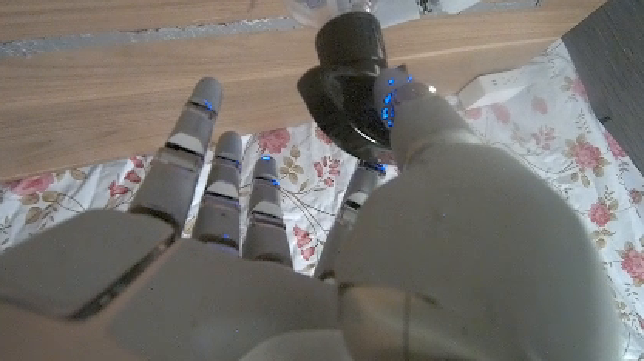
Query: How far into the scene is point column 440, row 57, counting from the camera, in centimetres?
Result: approximately 61.8 centimetres
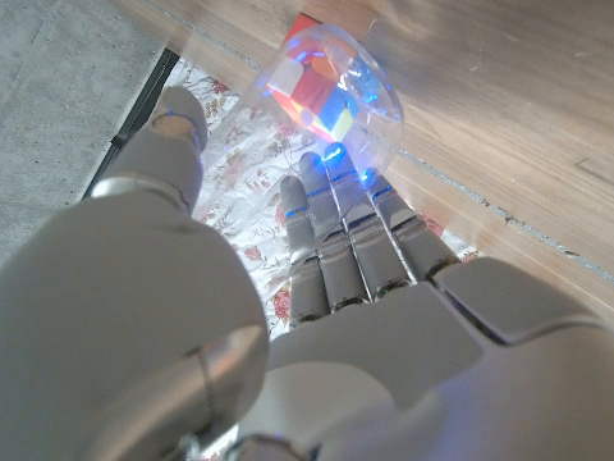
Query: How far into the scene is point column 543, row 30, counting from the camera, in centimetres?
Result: approximately 9.3 centimetres
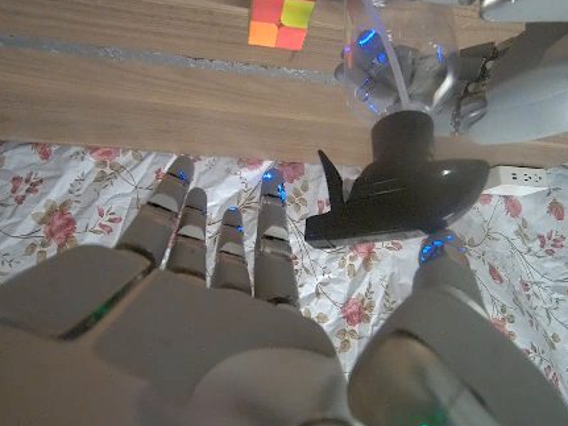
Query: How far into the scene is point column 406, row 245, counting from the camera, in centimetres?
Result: approximately 62.8 centimetres
